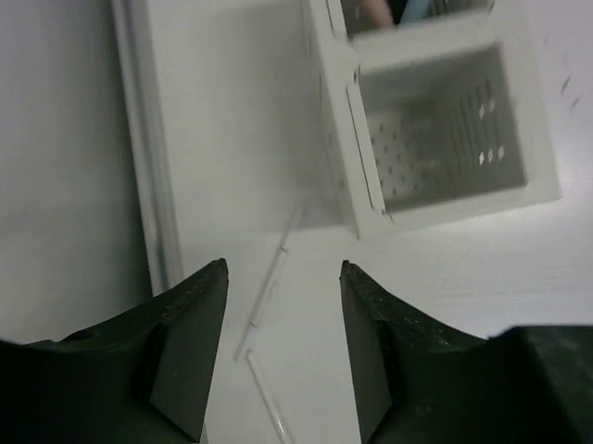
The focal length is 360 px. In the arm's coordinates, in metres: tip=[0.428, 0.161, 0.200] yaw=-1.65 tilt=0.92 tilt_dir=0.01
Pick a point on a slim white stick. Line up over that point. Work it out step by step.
Slim white stick: pixel (276, 418)
Going straight down, the gripper lands at: (315, 251)
Error right in the picture ≈ -0.038 m
Error up in the picture ≈ -0.156 m
Picture right, in the arm's axes = (cos(yaw), sin(yaw)) = (cos(-1.65), sin(-1.65)) = (-0.079, -0.997)
Picture up, in the arm's axes = (-sin(yaw), cos(yaw)) = (0.997, -0.079)
Move = error right * picture right + error up * picture up = -0.038 * (-0.079, -0.997) + (-0.156) * (0.997, -0.079) = (-0.153, 0.050) m
Target = tip + move = (0.428, 0.161) + (-0.153, 0.050) = (0.275, 0.211) m
Distance to move = sqrt((-0.153)^2 + 0.050^2) = 0.161 m
Lined up before moving (within 0.02 m)? 0.161 >= 0.02, so no
